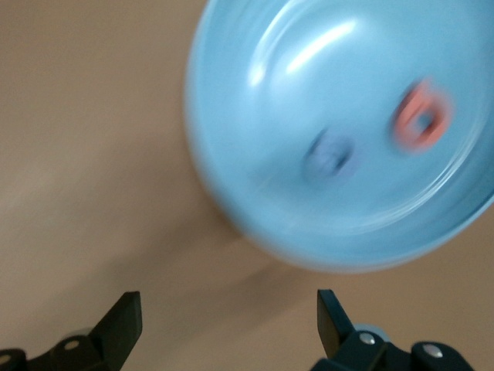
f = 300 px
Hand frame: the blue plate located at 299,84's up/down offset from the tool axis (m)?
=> up by 0.118
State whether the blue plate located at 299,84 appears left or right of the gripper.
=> right
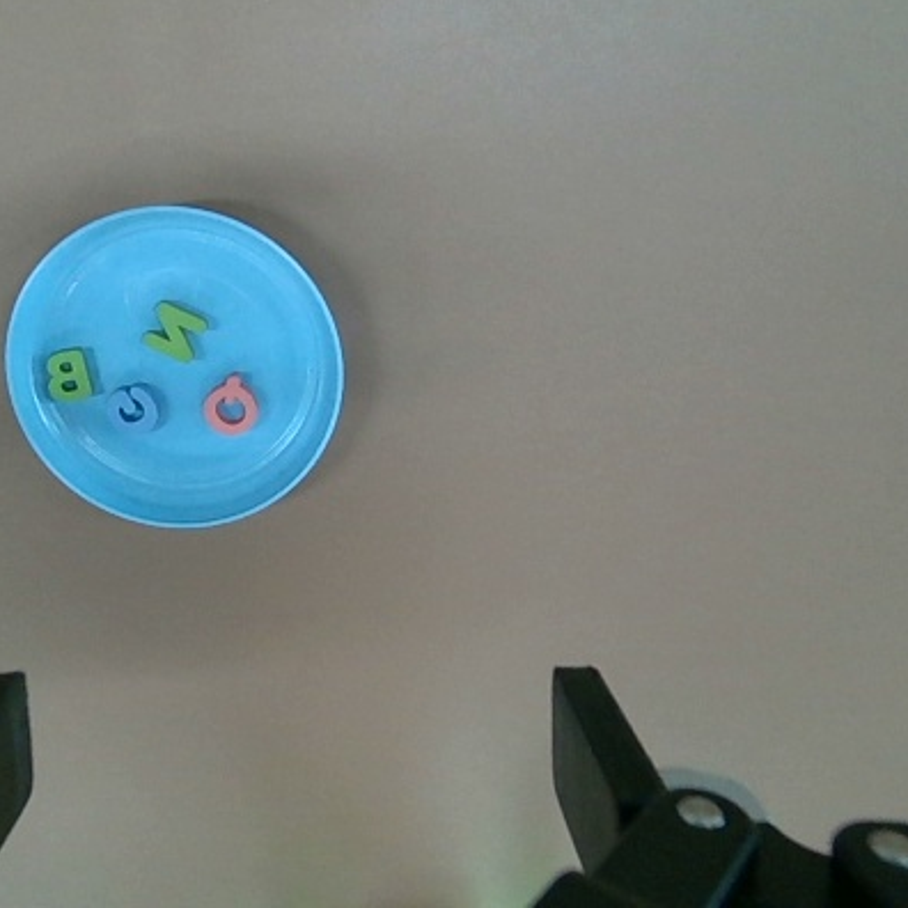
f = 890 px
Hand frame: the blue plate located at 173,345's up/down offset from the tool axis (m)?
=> up by 0.027
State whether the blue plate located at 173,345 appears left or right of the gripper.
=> left
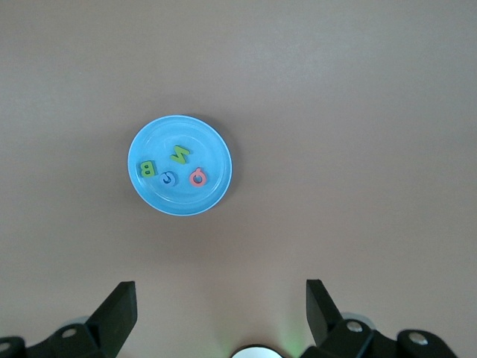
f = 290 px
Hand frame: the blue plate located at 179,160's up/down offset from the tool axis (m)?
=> up by 0.051
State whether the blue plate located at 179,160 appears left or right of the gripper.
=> left
